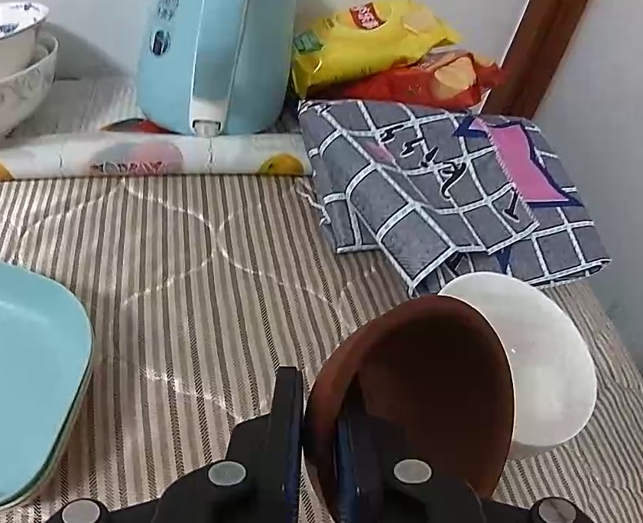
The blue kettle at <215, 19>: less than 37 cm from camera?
yes
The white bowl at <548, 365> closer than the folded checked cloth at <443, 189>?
yes
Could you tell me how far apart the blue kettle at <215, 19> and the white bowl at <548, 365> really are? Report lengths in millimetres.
321 mm
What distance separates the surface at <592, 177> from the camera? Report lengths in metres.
0.533 m
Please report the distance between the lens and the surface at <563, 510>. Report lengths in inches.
2.4 in
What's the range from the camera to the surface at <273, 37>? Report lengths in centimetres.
37.0 cm
